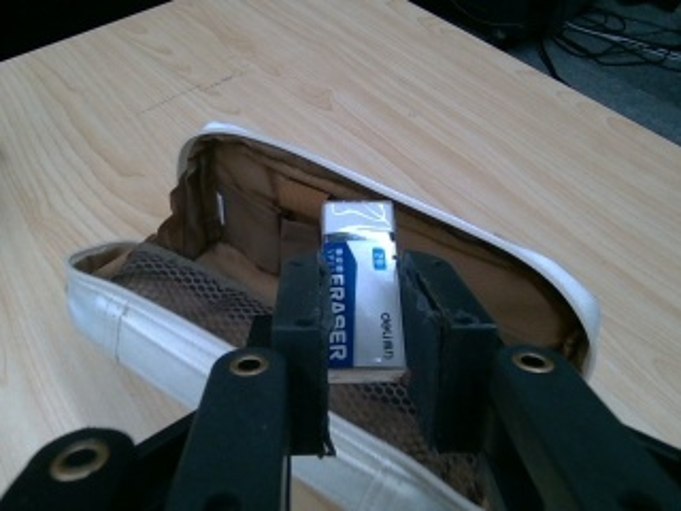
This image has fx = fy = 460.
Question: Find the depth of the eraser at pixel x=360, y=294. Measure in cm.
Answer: 9.9 centimeters.

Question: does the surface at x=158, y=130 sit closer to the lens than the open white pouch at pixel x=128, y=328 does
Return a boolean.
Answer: False

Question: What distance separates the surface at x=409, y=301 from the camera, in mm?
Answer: 91 millimeters.

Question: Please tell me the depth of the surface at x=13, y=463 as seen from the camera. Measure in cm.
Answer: 22.3 centimeters.

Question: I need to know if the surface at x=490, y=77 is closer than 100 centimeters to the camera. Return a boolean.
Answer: True

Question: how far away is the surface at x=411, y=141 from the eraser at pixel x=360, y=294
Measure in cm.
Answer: 29.5 centimeters.

